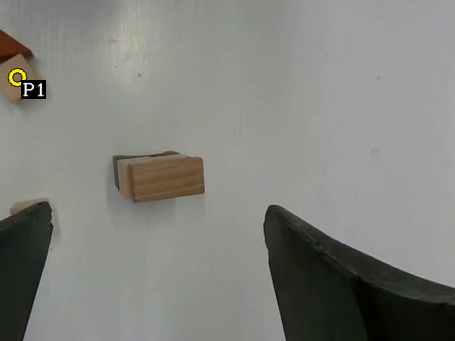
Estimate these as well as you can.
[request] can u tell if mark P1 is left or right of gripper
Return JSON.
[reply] {"estimate": "left"}
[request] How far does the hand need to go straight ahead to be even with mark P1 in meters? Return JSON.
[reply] {"estimate_m": 0.18}
